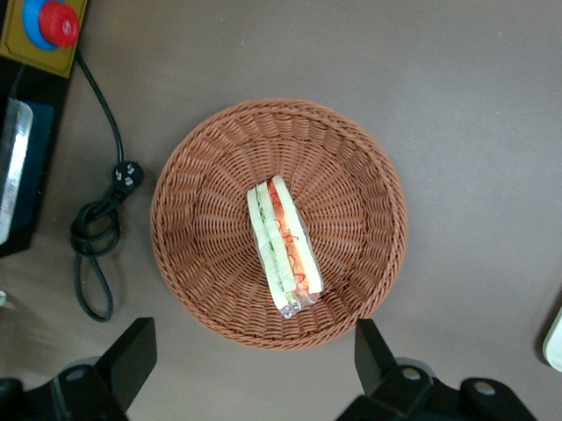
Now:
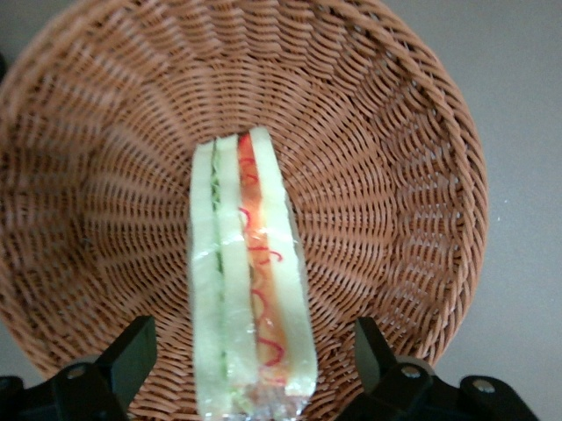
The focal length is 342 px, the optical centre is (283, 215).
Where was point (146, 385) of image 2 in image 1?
[247, 320]
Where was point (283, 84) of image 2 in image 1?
[284, 148]
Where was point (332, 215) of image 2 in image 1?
[325, 211]
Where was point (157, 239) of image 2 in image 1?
[236, 243]
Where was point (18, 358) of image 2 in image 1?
[176, 322]
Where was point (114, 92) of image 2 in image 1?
[200, 173]
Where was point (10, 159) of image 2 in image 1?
[164, 218]
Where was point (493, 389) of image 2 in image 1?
on the gripper
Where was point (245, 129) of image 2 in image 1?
[269, 177]
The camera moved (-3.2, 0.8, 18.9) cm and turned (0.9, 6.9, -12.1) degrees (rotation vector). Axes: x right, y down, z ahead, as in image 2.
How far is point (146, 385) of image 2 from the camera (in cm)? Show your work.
Same point in image 1: (247, 320)
Lens distortion: small
With the camera's turn undone = (247, 320) rotated by (-0.9, -6.9, 12.1) degrees = (182, 314)
Disparity in y = 314 - 385 = -71 px
Pixels from centre = 314 - 215 = 99 px
Depth = (focal length · move down - pixels from centre · move ahead) / disparity = (342 · 0.8 - 99 · 18.9) / (-71) = (273.6 - 1871.1) / (-71) = -1597.5 / (-71) = 22.5 cm
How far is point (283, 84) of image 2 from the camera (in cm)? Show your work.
Same point in image 1: (284, 148)
Lens distortion: small
With the camera's turn undone = (284, 148) rotated by (-0.9, -6.9, 12.1) degrees = (257, 151)
Disparity in y = 151 - 84 = 67 px
Pixels from centre = 151 - 215 = -64 px
Depth = (focal length · move down - pixels from centre · move ahead) / disparity = (342 · 0.8 - (-64) · 18.9) / 67 = (273.6 - (-1209.6)) / 67 = 1483.2 / 67 = 22.1 cm
